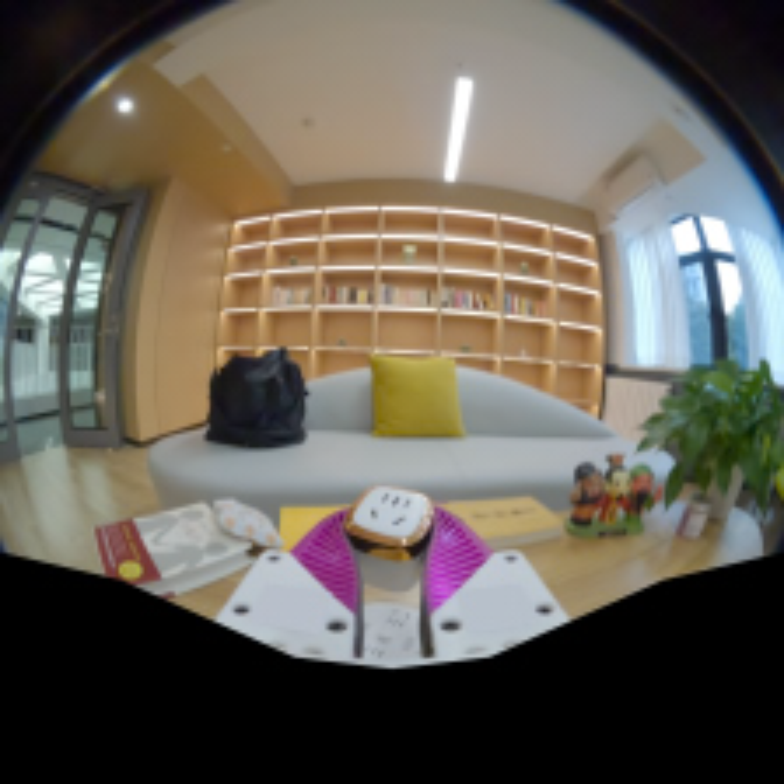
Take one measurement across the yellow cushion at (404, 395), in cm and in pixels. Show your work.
Real span ~ 35.1 cm
Opposite edges: (376, 395), (456, 395)
Apparent span = 456 - 376 = 80 px
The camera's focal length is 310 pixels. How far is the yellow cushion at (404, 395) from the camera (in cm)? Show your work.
Distance = focal length * real span / apparent span = 310 * 35.1 / 80 = 136.0 cm
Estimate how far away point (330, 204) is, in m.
2.503
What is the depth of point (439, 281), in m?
2.613
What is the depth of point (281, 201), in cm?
238.3
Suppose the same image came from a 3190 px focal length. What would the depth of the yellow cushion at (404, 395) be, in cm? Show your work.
Distance = focal length * real span / apparent span = 3190 * 35.1 / 80 = 1399.6 cm
